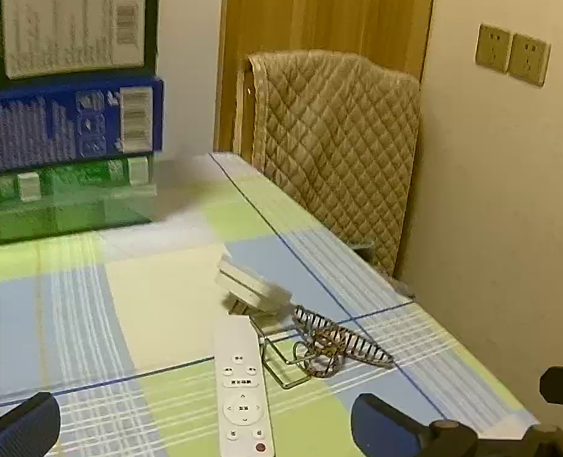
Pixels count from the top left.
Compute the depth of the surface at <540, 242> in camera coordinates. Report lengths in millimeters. Close to 809mm.
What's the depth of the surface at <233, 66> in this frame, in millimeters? Around 754mm.
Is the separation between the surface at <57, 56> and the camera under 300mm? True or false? false
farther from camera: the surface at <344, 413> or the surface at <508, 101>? The surface at <508, 101>, it's more distant.
